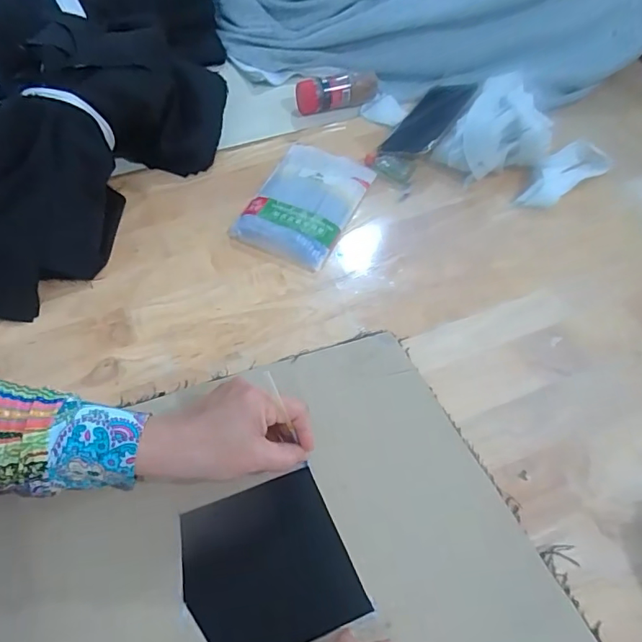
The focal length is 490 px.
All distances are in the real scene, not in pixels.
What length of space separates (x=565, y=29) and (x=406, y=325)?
1.728 feet

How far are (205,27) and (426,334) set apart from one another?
0.637 m

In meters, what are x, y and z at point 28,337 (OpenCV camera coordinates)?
(-0.295, 0.018, 0.460)

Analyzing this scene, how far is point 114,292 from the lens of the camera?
1.637 feet

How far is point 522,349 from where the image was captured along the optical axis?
49.7 cm

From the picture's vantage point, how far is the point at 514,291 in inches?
21.09

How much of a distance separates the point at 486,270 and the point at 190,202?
1.132 ft

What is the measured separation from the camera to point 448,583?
0.364 metres

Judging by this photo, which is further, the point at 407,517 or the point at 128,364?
the point at 128,364

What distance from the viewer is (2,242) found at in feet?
1.597

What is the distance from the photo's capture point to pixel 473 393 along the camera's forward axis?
462 mm

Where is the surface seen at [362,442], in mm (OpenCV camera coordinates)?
(33, 106, 419)

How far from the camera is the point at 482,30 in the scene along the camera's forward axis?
0.728 m

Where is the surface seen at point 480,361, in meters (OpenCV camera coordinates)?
(0.149, 0.041, 0.485)

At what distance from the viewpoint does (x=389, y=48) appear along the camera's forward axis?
72.1 centimetres

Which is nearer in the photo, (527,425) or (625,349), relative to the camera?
(527,425)

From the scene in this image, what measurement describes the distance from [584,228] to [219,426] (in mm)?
482

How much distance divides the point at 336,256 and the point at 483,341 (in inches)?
6.84

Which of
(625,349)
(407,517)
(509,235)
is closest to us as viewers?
(407,517)

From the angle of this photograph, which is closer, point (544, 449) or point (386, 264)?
point (544, 449)

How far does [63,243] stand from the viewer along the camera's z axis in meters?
0.505

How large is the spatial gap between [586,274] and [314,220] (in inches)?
11.60

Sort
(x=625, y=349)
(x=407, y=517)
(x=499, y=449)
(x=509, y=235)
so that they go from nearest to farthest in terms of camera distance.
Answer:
(x=407, y=517), (x=499, y=449), (x=625, y=349), (x=509, y=235)
